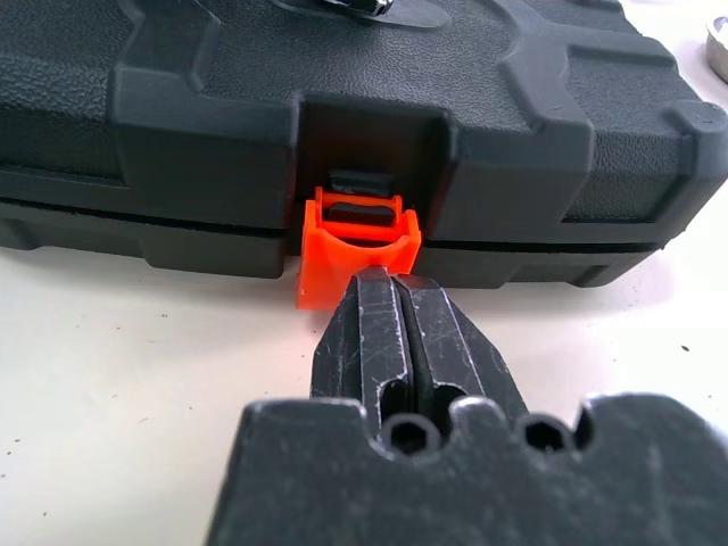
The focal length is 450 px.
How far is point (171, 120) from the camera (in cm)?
9.5
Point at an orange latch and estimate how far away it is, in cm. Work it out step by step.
Pixel: (342, 243)
Endpoints: (301, 247), (416, 258)
Apparent size = √((416 − 301)² + (258 − 247)²) = 116 px
Actual size ≈ 2.9 cm
Distance from the camera = focal length × actual size ÷ apparent size = 450 × 2.9 ÷ 116 = 11.2 cm
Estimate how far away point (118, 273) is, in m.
0.133
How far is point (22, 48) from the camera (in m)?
0.095
